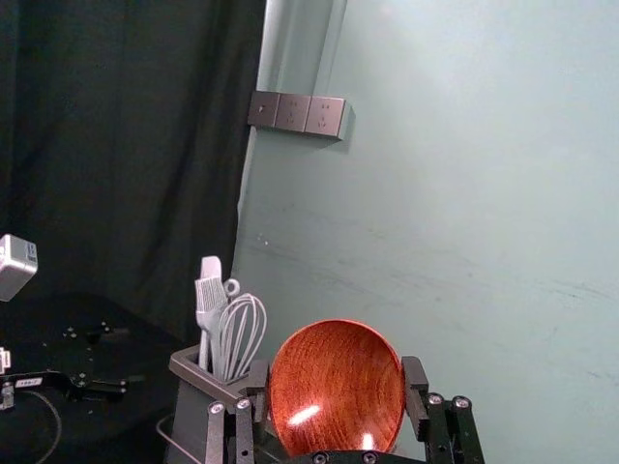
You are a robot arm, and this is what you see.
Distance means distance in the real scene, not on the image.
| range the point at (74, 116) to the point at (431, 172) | 28.9 in |
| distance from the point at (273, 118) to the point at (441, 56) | 15.9 in |
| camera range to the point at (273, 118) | 37.0 in |
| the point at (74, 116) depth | 29.4 in |
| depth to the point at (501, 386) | 29.9 in |
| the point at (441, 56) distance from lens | 31.2 in |
